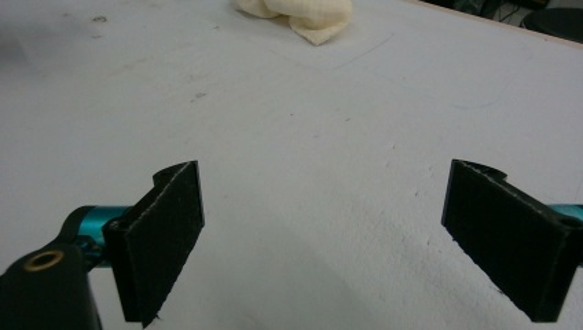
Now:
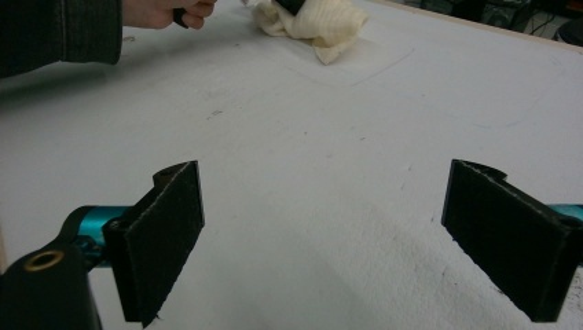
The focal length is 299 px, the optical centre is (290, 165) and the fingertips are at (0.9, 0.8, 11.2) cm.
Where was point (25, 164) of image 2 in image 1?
out of view
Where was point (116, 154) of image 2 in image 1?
[97, 140]
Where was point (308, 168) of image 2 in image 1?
[296, 148]
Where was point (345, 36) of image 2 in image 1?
[335, 21]
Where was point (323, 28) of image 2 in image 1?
[314, 10]
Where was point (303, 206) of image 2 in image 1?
[293, 186]
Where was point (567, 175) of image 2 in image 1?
[535, 150]
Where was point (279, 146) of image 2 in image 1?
[266, 128]
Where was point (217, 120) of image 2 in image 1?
[202, 102]
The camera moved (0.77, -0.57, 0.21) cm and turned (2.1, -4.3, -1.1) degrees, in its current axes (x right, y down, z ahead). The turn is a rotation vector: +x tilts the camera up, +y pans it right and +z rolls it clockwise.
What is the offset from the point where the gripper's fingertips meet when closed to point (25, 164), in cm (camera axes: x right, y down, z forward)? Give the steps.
Same point in image 1: out of view, so can't triangulate
Depth by eye ≈ 22.4 cm
Right of the camera = (x - centre x) · depth / focal length = (25 - 290) · 22.4 / 299 = -19.9 cm
Down from the camera = (y - centre y) · depth / focal length = (164 - 165) · 22.4 / 299 = -0.1 cm
Offset = (right, down, depth) - fingertips = (-19.9, -0.1, 22.4) - (0.9, 0.8, 11.2) = (-20.8, -0.9, 11.2) cm
Is that point where the fingertips would close? no
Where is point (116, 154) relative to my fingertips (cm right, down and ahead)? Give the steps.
Same point in image 1: (97, 140)
Lens distortion: small
Corrected for the turn = (97, 140) rotated by (-2.1, 4.3, 1.1) degrees = (128, 149)
Shift in x = 128 - 116 = 12 px
Pixels from centre = 128 - 290 = -162 px
Depth = (focal length · move right - pixels from centre · move ahead) / shift = (299 · 0.77 - (-162) · 0.21) / 12 = (230.23 - (-34.02)) / 12 = 264.25 / 12 = 22.0 cm
Right of the camera = (x - centre x) · depth / focal length = (116 - 290) · 22.0 / 299 = -12.8 cm
Down from the camera = (y - centre y) · depth / focal length = (154 - 165) · 22.0 / 299 = -0.8 cm
Offset = (right, down, depth) - fingertips = (-12.8, -0.8, 22.0) - (0.9, 0.8, 11.2) = (-13.7, -1.6, 10.8) cm
Is that point where the fingertips would close? no
